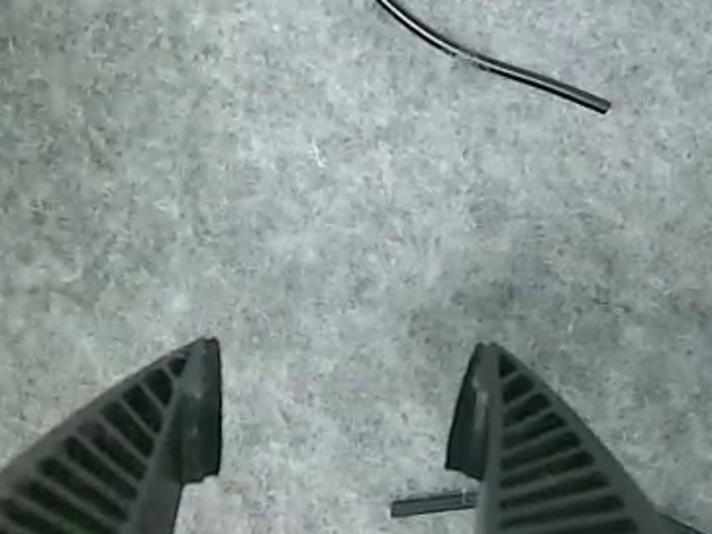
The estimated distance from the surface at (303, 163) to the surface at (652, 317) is ninety-four millimetres.
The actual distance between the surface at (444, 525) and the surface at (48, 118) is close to one hundred thirty-eight millimetres.
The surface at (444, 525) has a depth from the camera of two hundred fifteen millimetres.
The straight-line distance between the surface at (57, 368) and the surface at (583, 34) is one hundred fifty-six millimetres.
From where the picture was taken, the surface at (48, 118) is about two hundred fifteen millimetres away.
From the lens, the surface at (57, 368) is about two hundred ten millimetres away.
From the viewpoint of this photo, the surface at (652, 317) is two hundred twenty-three millimetres away.
